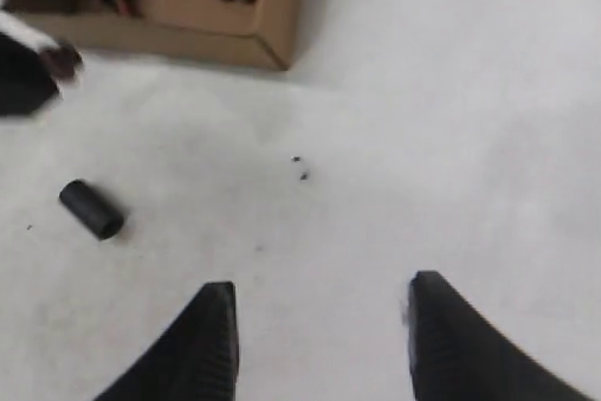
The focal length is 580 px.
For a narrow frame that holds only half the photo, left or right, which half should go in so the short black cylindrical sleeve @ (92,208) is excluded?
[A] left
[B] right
[B] right
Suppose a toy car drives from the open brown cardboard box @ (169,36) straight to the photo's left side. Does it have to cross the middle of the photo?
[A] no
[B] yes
[A] no
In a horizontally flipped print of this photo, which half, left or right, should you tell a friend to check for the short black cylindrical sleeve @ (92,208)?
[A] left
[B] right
[B] right
